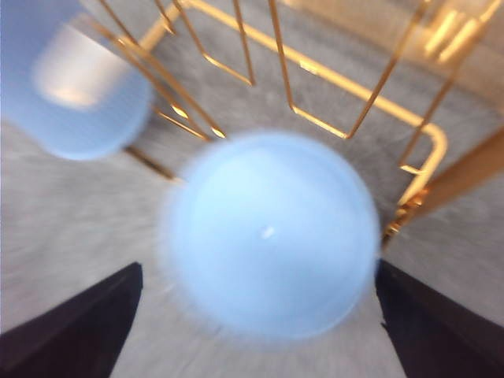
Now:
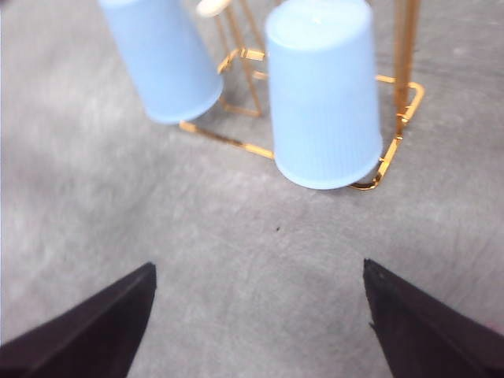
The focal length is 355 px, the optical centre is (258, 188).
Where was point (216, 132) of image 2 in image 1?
[147, 155]
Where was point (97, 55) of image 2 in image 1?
out of view
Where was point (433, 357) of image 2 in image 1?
on the gripper
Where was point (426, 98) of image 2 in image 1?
[444, 163]
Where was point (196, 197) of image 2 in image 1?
[115, 258]
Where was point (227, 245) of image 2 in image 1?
[151, 342]
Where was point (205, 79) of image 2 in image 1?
[120, 107]
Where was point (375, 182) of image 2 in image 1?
hidden
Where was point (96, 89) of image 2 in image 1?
out of view
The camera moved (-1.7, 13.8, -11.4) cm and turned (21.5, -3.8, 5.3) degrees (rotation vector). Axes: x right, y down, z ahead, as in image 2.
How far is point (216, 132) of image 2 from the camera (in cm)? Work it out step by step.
Same point in image 1: (147, 155)
Lens distortion: small
With the camera's turn undone = (147, 155) rotated by (-21.5, 3.8, -5.3) degrees = (172, 300)
Shift in y = 300 - 132 = 168 px
Pixels from centre = 300 - 188 = 112 px
Depth = (focal length * move down - pixels from centre * move ahead) / shift = (355 * 13.8 - 112 * (-11.4)) / 168 = (4899 - (-1276.8)) / 168 = 6175.8 / 168 = 36.8 cm
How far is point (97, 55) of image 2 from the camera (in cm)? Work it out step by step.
Same point in image 1: out of view, so can't triangulate
Estimated depth ≈ 51.8 cm
